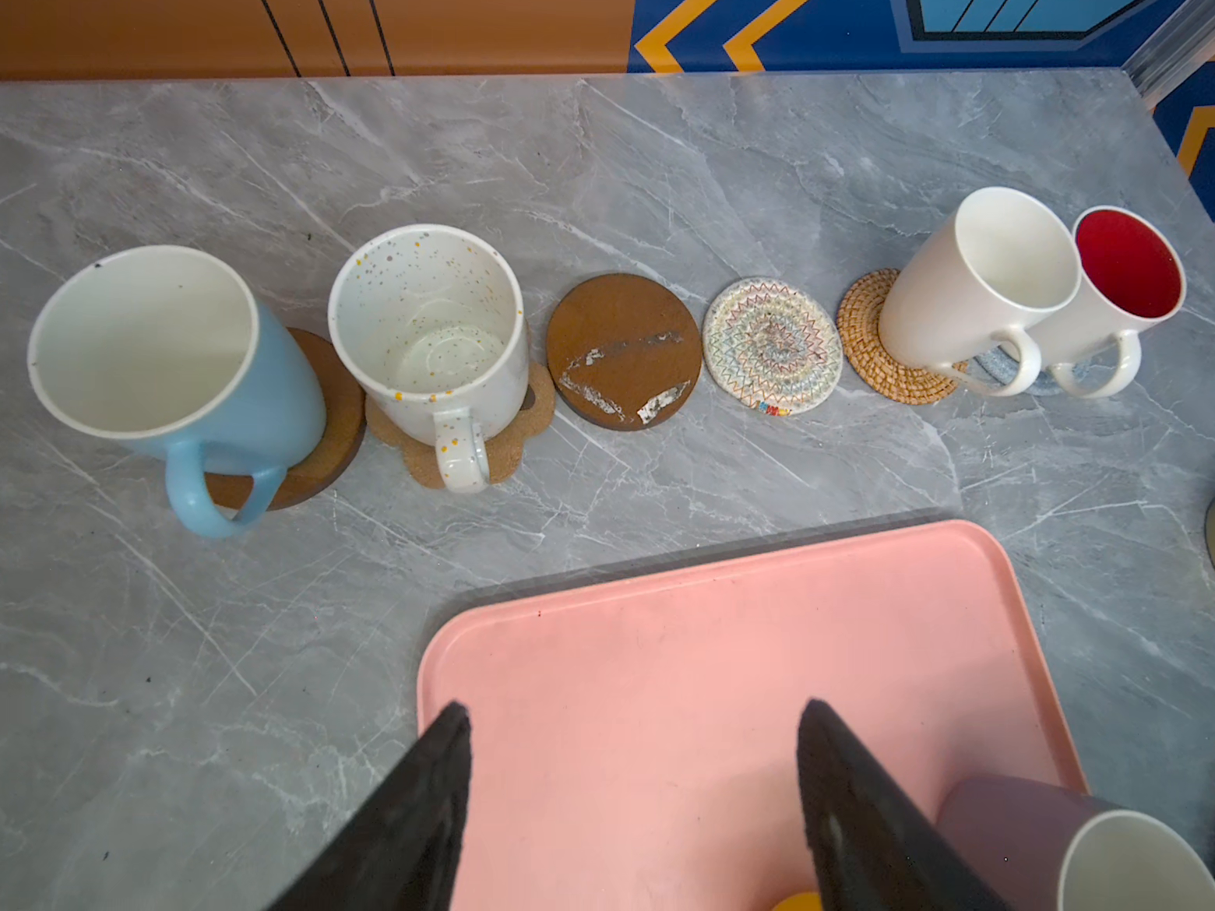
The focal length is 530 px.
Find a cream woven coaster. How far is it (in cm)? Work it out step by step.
Location: (773, 345)
Edges: (711, 303), (832, 391)
Apparent span = √((832 - 711)² + (391 - 303)²) = 150 px
True span ≈ 10.7 cm
Depth = focal length · true span / apparent span = 530 · 10.7 / 150 = 37.8 cm
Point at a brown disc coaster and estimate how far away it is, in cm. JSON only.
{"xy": [625, 349], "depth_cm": 36.3}
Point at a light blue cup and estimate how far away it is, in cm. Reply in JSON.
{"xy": [175, 364], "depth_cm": 27.5}
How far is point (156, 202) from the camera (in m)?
0.360
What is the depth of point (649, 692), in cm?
30.8
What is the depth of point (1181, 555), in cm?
39.0
